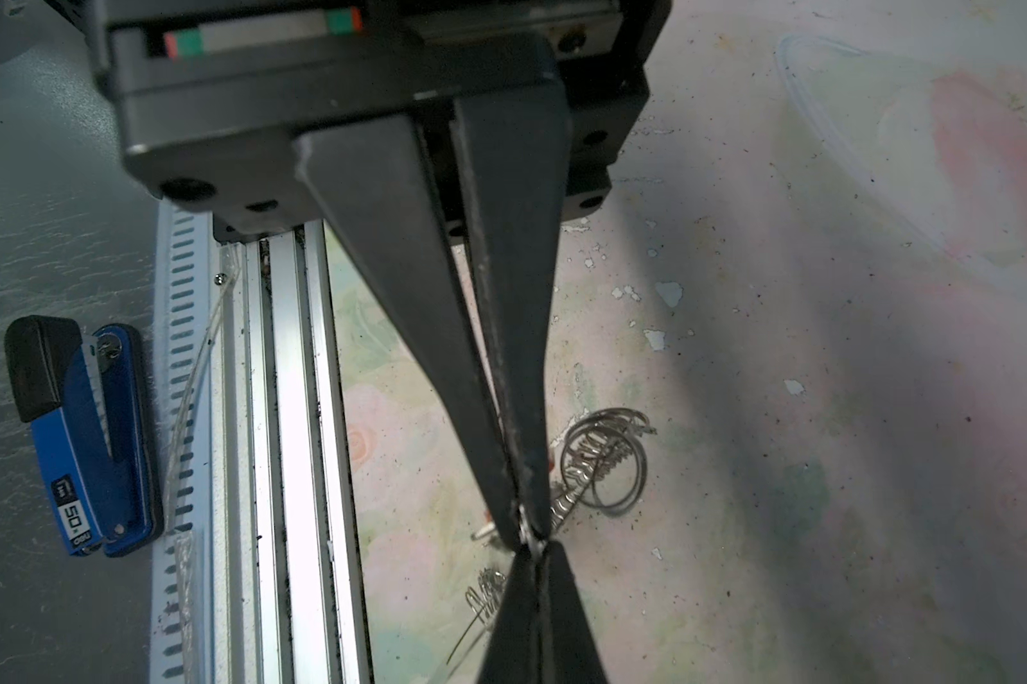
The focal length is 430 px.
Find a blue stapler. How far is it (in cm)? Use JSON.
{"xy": [93, 450], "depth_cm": 28.0}
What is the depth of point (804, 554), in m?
0.26
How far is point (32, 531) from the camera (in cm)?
30.3
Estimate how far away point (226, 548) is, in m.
0.29
